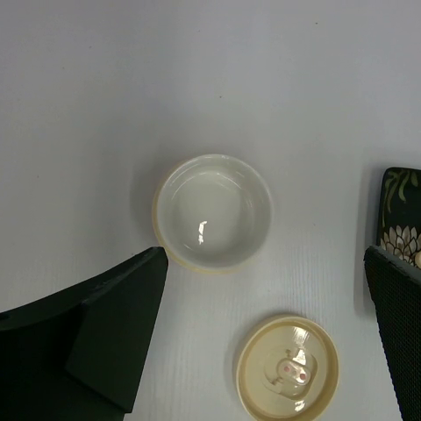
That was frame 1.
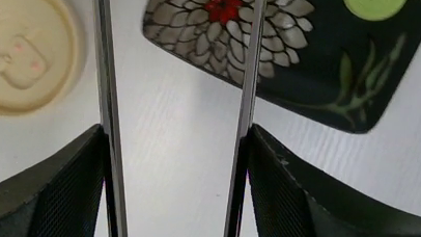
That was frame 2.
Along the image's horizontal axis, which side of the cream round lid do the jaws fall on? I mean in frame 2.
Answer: right
